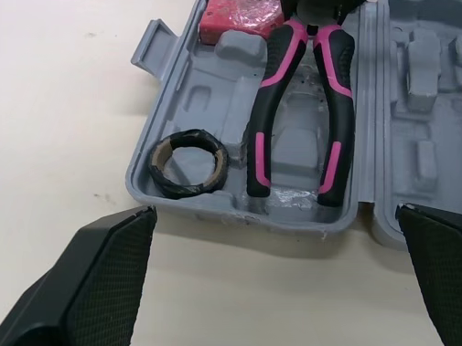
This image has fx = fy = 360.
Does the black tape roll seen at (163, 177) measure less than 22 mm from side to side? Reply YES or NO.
NO

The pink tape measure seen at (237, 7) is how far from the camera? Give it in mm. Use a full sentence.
Measured from the camera, the pink tape measure seen at (237, 7) is 259 mm away.

